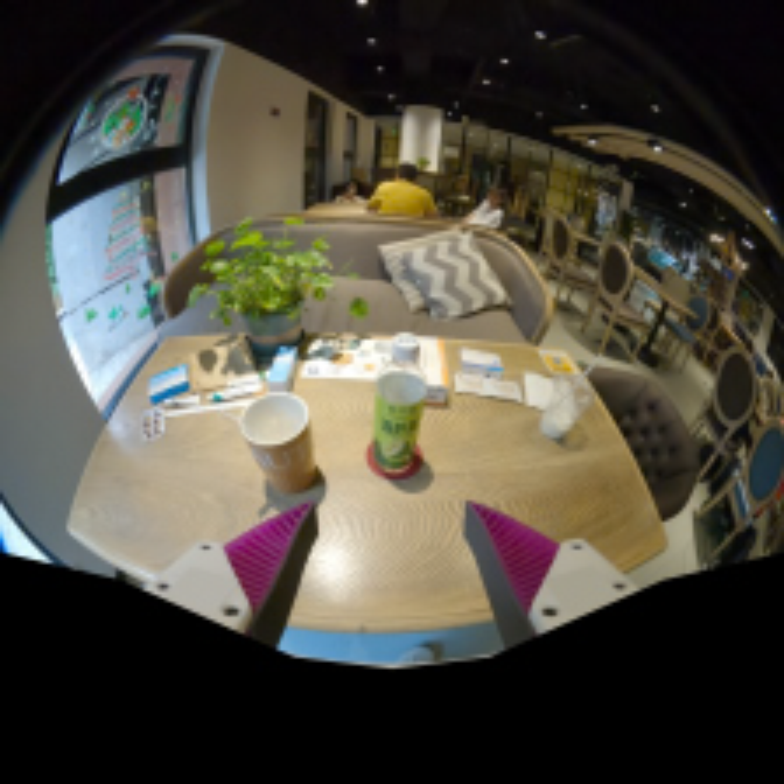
Operator: Suppose the image is mirrored across its vertical midline. Is the leafy potted plant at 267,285 then left or right of centre?
Robot: right
Operator: Split the photo with one vertical cut so the tan cup and the bottle at 400,386 land in different parts: is the bottle at 400,386 in the right or left part?
Robot: right
Operator: Swinging the camera to the right, is the leafy potted plant lost from view earlier or later than the middle of the current shot?
Robot: earlier
Operator: Starting your eye at the bottle at 400,386 in the image and moving it to the tan cup, does your gaze move right or left?
Robot: left
